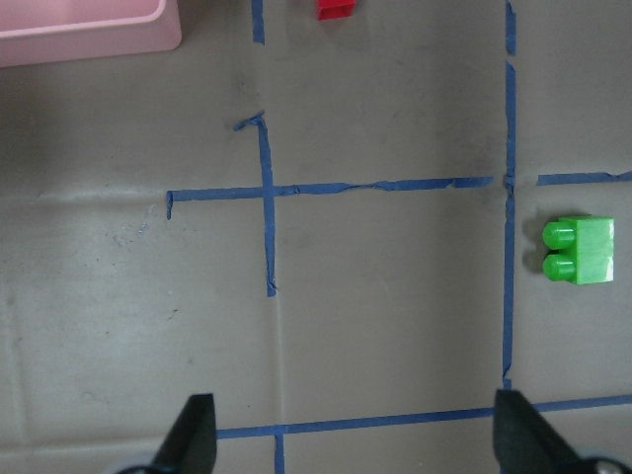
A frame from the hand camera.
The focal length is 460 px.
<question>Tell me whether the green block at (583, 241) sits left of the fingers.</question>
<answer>no</answer>
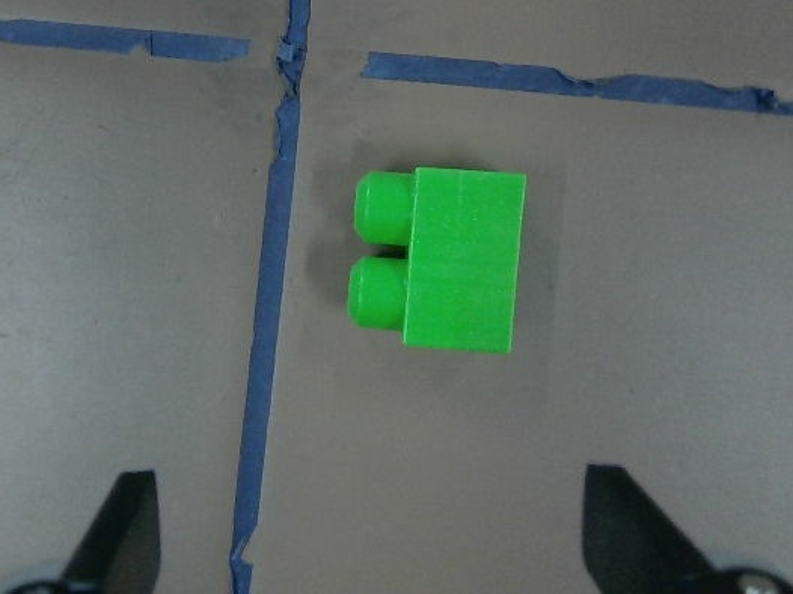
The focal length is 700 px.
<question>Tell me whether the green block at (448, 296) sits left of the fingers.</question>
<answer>no</answer>
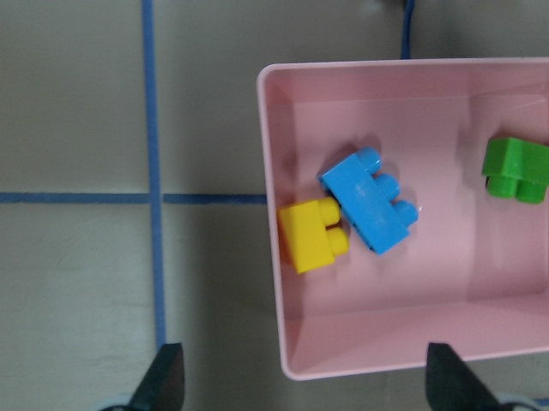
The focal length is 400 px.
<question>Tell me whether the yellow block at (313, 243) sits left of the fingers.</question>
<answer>no</answer>
